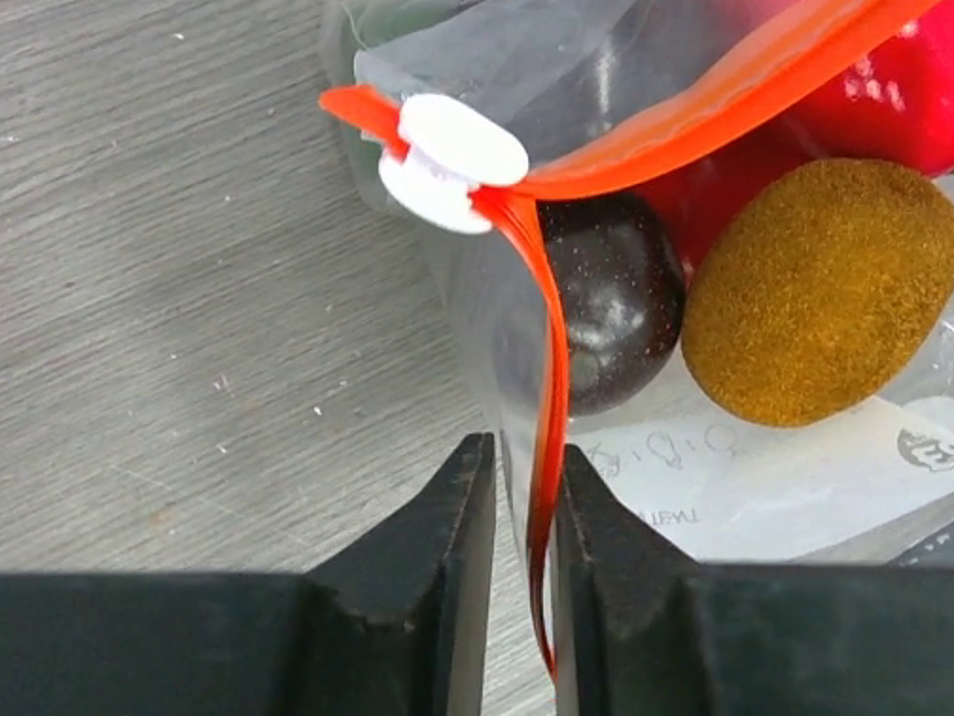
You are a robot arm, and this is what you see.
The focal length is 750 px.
Is the measured width of the food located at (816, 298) below 90 millimetres? Reply YES or NO.

YES.

Tell me whether the food needs to go down or up in the image to reach the red fruit located at (917, 105).

up

Considering only horizontal position, should the food be moved right or left to be centred in the frame?

left

